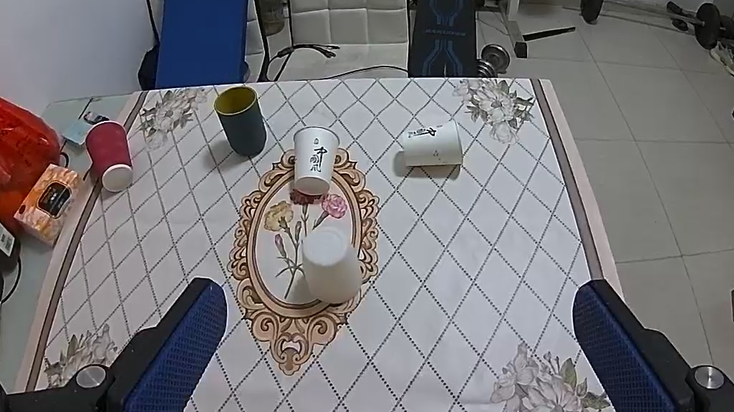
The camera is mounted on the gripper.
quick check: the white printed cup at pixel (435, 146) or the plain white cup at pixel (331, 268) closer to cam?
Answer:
The plain white cup.
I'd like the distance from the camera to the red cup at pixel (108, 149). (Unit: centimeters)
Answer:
65.4 centimeters.
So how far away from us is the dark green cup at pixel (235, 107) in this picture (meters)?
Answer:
0.698 meters.
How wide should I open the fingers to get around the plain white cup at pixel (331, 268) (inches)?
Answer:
2.6 inches.
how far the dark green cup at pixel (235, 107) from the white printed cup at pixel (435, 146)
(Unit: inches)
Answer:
13.1 inches.
